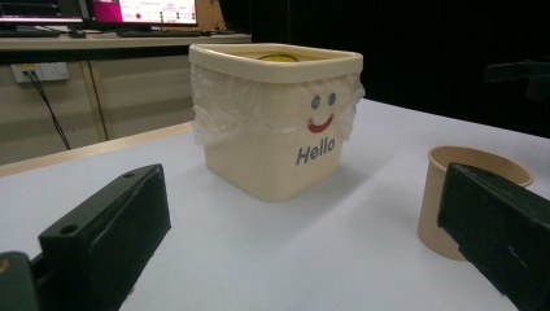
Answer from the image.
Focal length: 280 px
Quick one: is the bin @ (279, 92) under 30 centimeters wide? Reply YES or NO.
YES.
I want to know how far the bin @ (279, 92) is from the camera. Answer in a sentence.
The bin @ (279, 92) lies at roughly 24.3 centimeters from the camera.
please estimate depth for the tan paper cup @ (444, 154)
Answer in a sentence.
Looking through the camera, the tan paper cup @ (444, 154) is about 25.7 centimeters away.
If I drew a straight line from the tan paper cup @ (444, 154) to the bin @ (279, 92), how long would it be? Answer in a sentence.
The distance from the tan paper cup @ (444, 154) to the bin @ (279, 92) is 16.2 centimeters.
